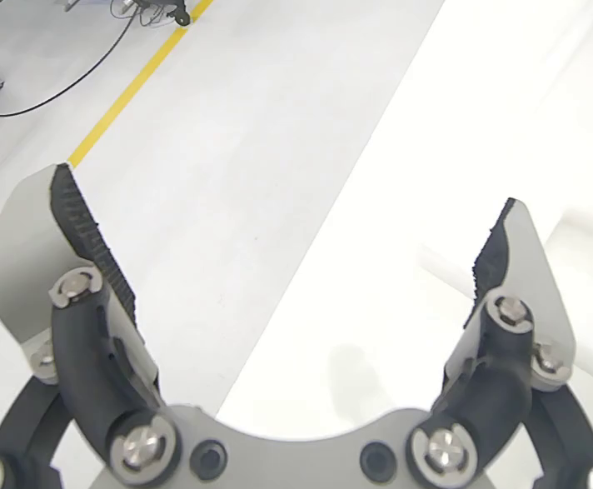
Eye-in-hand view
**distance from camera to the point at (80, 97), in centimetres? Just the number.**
182.2

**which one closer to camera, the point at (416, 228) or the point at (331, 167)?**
point at (416, 228)

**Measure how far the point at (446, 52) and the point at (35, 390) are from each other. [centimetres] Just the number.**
44.9

